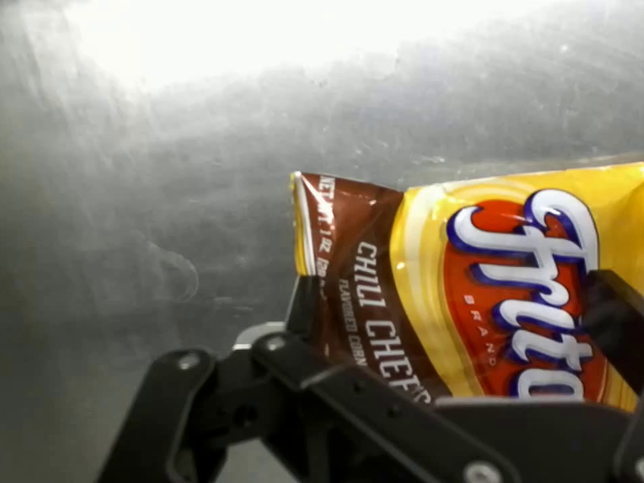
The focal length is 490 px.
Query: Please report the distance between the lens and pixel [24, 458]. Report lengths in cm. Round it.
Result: about 20 cm
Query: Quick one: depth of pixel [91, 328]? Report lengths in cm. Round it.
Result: about 23 cm
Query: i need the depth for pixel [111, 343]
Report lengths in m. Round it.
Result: about 0.24 m
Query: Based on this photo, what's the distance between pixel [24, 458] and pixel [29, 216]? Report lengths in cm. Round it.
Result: about 10 cm
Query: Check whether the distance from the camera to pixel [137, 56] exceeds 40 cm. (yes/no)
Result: no
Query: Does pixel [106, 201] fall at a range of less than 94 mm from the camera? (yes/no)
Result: no
